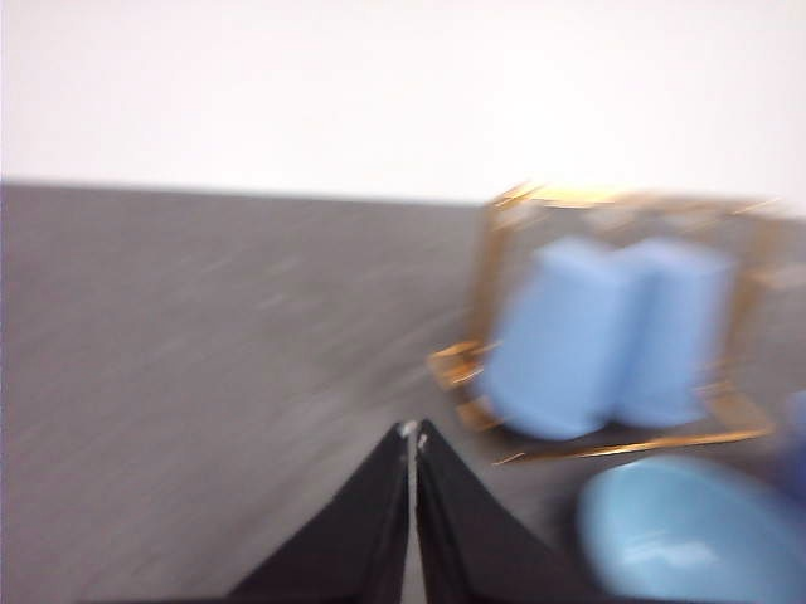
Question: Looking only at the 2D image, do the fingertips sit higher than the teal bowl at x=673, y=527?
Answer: Yes.

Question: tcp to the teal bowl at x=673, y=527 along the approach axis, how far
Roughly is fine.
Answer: 17 centimetres.

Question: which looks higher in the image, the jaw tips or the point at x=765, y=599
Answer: The jaw tips.

